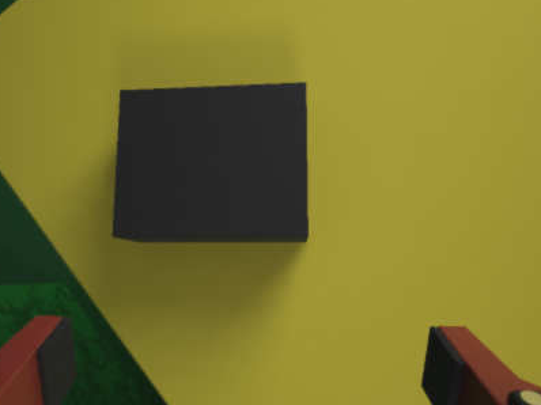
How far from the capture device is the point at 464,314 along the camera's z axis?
342mm

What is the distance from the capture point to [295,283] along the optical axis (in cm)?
35.2

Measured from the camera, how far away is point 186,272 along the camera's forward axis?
0.358m

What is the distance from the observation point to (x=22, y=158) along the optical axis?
0.382m

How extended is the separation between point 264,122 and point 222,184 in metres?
0.054

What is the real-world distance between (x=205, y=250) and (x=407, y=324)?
0.557 feet

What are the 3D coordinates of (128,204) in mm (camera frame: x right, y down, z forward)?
(-104, 1, 309)

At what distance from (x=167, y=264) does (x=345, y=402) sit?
17.9cm

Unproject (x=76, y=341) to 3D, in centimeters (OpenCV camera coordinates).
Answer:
(-46.3, 33.3, 100.0)

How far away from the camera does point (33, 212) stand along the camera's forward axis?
37.3 centimetres

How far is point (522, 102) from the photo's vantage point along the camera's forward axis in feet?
1.200

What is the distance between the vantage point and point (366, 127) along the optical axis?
369mm

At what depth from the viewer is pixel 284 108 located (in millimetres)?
314
